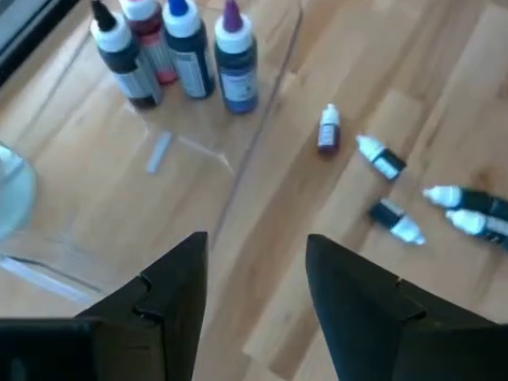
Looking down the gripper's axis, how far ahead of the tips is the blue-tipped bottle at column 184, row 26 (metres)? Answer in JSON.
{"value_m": 0.203}
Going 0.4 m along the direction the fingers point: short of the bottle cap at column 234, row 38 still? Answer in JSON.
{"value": false}
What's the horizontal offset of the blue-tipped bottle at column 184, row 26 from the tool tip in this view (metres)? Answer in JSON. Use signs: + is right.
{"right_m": -0.048}
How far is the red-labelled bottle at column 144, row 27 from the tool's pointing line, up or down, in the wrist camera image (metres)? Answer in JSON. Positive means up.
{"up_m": 0.086}
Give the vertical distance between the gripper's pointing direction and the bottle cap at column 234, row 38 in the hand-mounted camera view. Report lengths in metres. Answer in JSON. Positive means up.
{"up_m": 0.074}
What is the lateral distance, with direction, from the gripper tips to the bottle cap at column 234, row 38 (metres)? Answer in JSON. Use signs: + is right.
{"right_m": -0.008}
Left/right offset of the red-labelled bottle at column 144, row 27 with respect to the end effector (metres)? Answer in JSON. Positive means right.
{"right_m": -0.085}
